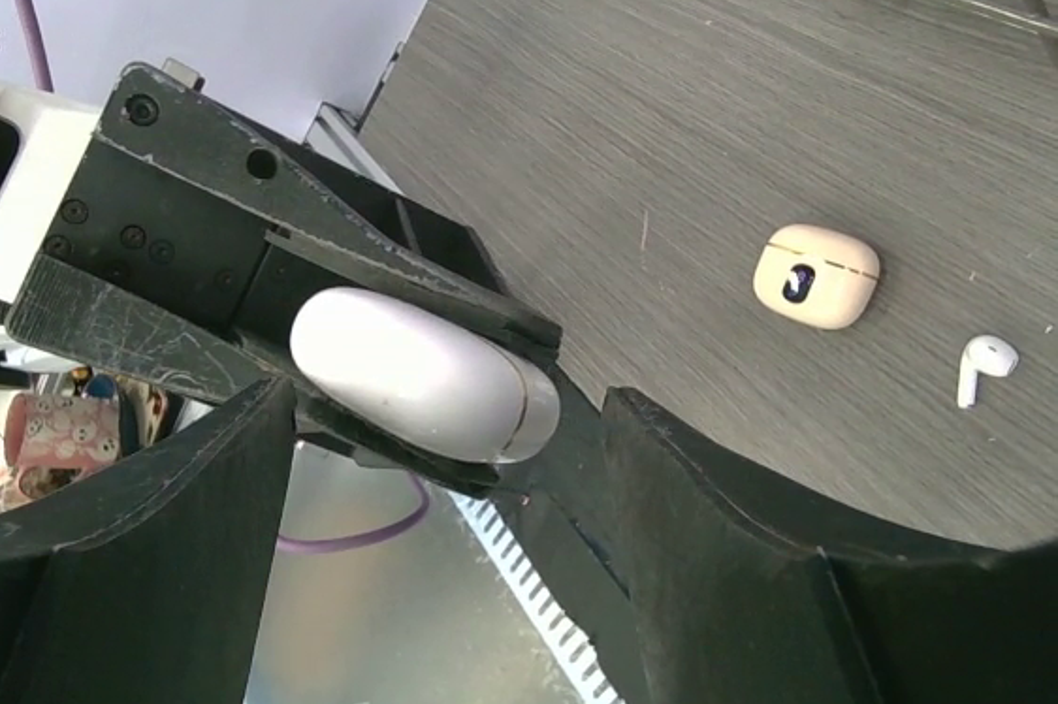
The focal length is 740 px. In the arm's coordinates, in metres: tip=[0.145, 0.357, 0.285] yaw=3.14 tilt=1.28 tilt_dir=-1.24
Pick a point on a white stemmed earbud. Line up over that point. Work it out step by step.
White stemmed earbud: at (989, 356)
Going straight down, the gripper lands at: (444, 402)
Gap right in the image: about 0.048 m
Gap up in the image: about 0.039 m
Image right, in the arm's axes = (cos(yaw), sin(yaw)) = (cos(3.14), sin(3.14)) = (-1.000, 0.002)
Image up, in the arm's axes = (-sin(yaw), cos(yaw)) = (-0.002, -1.000)
Move = gap right * image right + gap up * image up = 0.048 * (-1.000, 0.002) + 0.039 * (-0.002, -1.000) = (-0.048, -0.039) m
New position = tip + move = (0.145, 0.357) + (-0.048, -0.039) = (0.097, 0.318) m
Distance to move = sqrt((-0.048)^2 + (-0.039)^2) = 0.062 m
Already lined up (within 0.02 m)? 0.062 >= 0.02, so no
